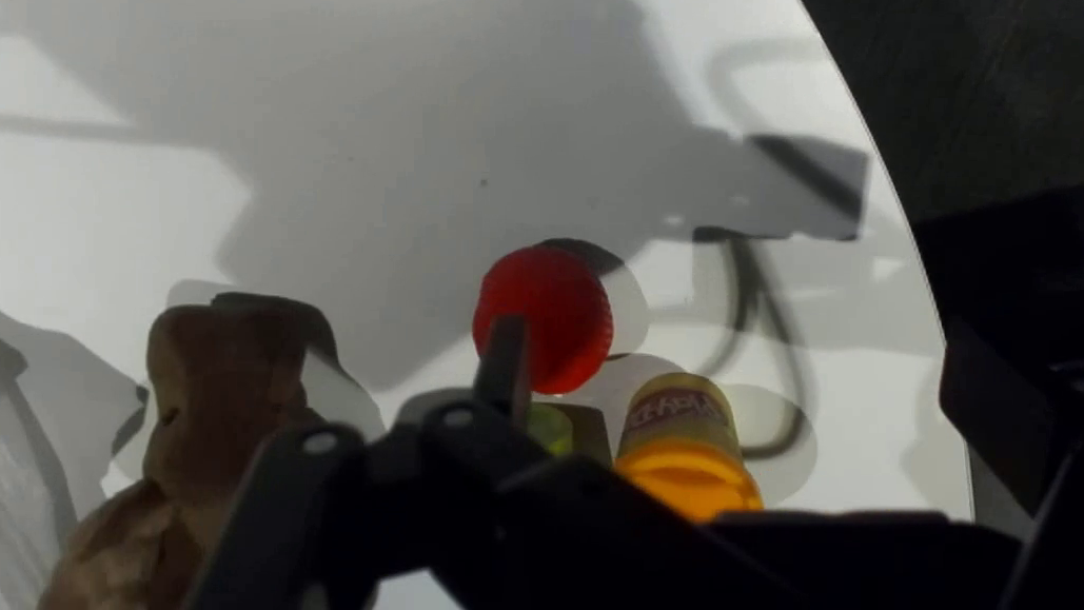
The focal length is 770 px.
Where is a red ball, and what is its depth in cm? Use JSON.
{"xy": [542, 284], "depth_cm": 22.6}
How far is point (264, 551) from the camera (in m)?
0.087
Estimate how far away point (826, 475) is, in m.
0.277
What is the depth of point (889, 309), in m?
0.251
